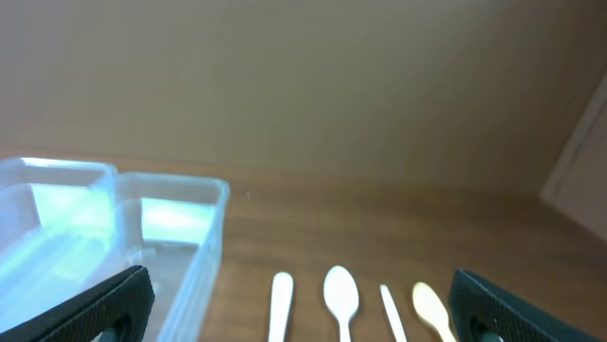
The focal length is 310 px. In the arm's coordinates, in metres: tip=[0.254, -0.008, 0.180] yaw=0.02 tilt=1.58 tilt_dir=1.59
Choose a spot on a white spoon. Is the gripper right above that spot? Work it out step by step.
White spoon: at (283, 279)
Where the gripper would land: below the image
Error right in the image: about -0.002 m
Error up in the image: about 0.202 m
Image right, in the arm's axes = (cos(yaw), sin(yaw)) = (cos(0.02), sin(0.02)) = (1.000, 0.020)
Image up, in the arm's axes = (-sin(yaw), cos(yaw)) = (-0.020, 1.000)
Move = error right * image right + error up * image up = -0.002 * (1.000, 0.020) + 0.202 * (-0.020, 1.000) = (-0.006, 0.202) m
New position = tip + move = (0.254, -0.008) + (-0.006, 0.202) = (0.248, 0.194) m
Distance to move = sqrt((-0.006)^2 + 0.202^2) = 0.202 m
Lined up (within 0.02 m)? 0.202 >= 0.02, so no
